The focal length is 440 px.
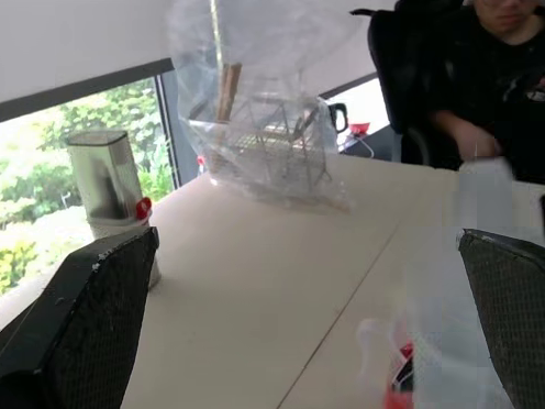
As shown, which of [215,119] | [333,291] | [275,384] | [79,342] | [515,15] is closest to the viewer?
[79,342]

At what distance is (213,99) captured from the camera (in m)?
0.601

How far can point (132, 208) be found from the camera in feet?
1.530

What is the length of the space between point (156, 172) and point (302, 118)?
0.628m

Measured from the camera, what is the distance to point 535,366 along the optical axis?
0.075 metres

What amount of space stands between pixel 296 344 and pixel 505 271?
0.370m

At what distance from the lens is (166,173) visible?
1.144m

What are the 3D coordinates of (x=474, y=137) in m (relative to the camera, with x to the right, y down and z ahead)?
(0.489, -0.161, 1.061)

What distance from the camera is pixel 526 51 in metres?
1.038

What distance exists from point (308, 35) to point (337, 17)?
4.4 centimetres

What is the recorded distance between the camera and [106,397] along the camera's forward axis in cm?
7.1

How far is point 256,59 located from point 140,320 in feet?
1.709

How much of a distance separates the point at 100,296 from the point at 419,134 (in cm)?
113.6

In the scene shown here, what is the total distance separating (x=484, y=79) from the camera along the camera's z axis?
1.059 m

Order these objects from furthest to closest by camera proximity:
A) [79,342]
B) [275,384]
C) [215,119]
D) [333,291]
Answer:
[215,119], [333,291], [275,384], [79,342]

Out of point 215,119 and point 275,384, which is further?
point 215,119

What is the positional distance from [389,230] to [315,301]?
0.602 ft

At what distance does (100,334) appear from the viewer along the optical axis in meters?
0.070

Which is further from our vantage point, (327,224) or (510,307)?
(327,224)

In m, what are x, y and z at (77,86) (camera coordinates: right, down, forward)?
(-0.345, -0.209, 0.765)

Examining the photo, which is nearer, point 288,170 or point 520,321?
point 520,321

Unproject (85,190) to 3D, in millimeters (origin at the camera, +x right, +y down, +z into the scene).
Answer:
(-196, -14, 453)

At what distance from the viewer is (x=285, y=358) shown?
0.415 m
